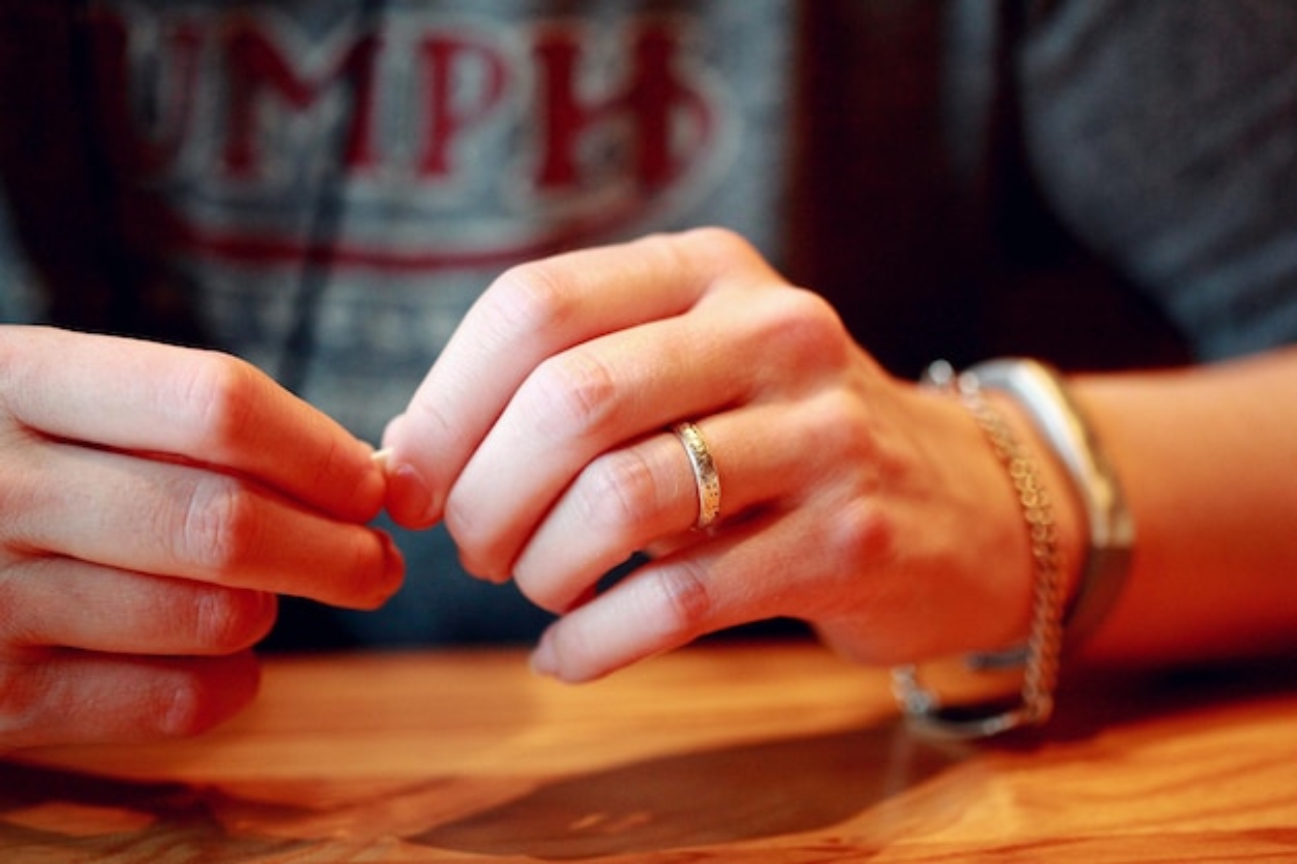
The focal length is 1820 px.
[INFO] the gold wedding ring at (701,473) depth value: 0.308 m
